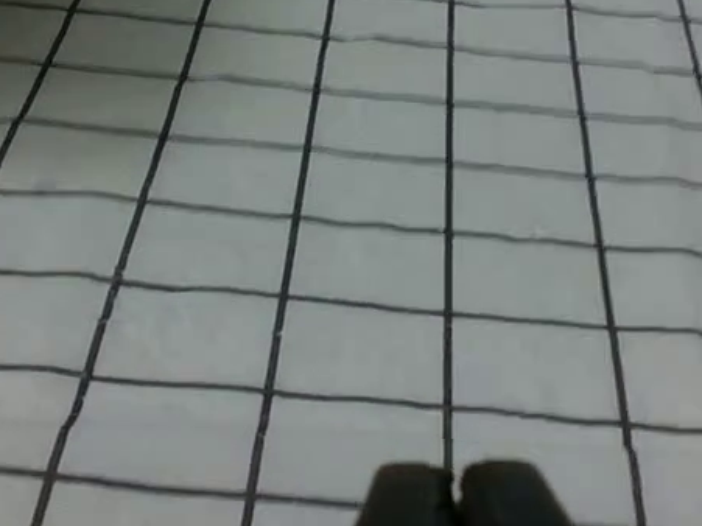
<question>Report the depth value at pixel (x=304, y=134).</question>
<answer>18.9 inches</answer>
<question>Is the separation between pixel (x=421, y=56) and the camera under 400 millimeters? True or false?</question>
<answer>false</answer>
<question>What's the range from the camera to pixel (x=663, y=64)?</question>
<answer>21.1 inches</answer>
